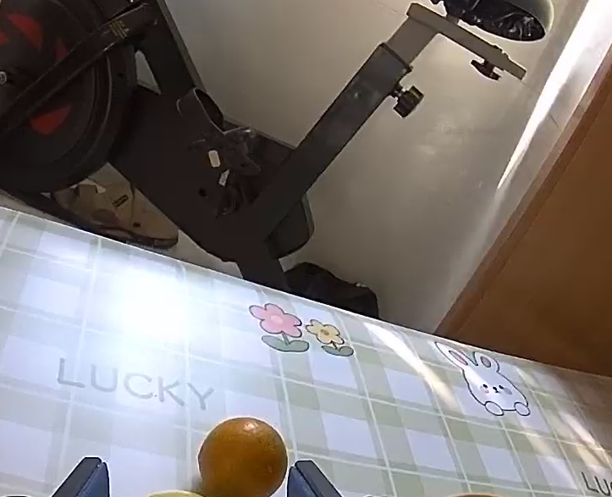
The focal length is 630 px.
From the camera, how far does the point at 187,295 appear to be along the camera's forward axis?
43.4 cm

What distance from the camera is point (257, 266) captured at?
1.151m

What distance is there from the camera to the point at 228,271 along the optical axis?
1.229 meters

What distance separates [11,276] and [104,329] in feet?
0.230

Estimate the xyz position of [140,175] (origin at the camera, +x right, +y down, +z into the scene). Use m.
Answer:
(-0.313, -0.143, 1.177)

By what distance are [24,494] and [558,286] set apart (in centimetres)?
60.9

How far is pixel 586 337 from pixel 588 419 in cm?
16.6

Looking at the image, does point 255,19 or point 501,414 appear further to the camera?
point 255,19

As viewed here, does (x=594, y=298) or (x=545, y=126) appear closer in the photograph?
(x=594, y=298)

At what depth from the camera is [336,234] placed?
144.9 centimetres

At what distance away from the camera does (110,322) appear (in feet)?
1.227

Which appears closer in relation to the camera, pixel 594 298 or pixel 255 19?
pixel 594 298

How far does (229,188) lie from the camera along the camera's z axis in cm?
109.6

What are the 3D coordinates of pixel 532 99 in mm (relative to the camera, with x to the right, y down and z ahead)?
(428, -282, 1114)

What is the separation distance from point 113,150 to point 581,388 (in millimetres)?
930

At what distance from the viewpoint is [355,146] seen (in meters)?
1.372

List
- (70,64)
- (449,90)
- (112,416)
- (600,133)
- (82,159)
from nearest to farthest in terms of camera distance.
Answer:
(112,416) < (600,133) < (70,64) < (82,159) < (449,90)

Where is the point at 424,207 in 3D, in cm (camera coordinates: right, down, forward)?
(26.6, -9.3, 140.0)

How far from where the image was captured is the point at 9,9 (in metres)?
1.059

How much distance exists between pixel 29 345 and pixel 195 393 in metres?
0.099

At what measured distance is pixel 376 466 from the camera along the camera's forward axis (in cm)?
37.3

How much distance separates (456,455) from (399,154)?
3.324 feet

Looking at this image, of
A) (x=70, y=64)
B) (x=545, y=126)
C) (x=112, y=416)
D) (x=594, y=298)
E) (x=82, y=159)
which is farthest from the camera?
(x=82, y=159)
